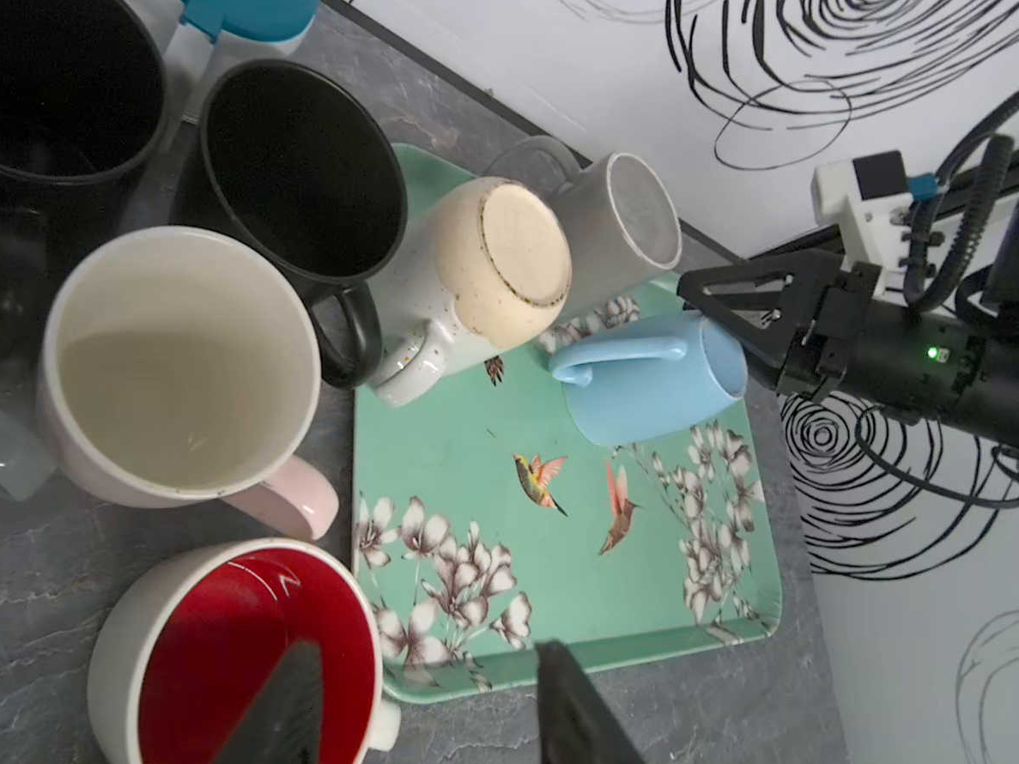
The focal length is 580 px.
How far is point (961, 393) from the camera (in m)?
0.313
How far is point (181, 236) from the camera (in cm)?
18.4
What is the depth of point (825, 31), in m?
0.475
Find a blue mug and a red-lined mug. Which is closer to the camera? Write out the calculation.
Blue mug: at (645, 393), depth ≈ 39.2 cm
Red-lined mug: at (234, 669), depth ≈ 24.6 cm
Comparison: 24.6 < 39.2
Closer to the camera: red-lined mug
